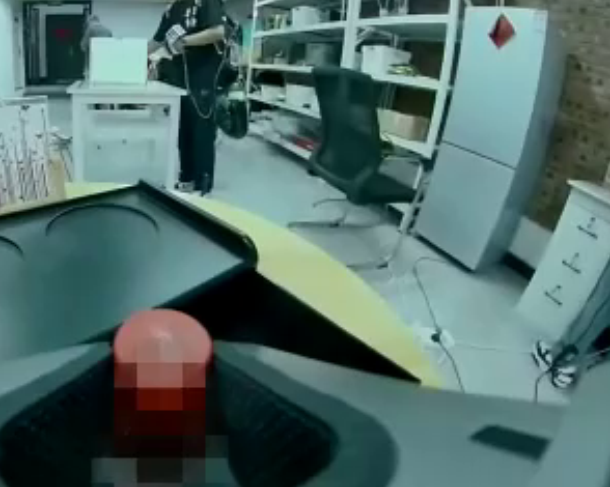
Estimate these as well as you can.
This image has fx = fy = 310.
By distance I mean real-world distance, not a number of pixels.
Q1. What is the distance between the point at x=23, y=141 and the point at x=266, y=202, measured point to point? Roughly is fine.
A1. 214 cm.

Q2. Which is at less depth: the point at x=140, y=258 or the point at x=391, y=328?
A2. The point at x=140, y=258.

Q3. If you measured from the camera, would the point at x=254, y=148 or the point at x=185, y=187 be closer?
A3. The point at x=185, y=187.

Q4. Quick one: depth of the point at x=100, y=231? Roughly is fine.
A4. 18 cm.

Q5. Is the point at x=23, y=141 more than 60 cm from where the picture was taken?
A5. No.

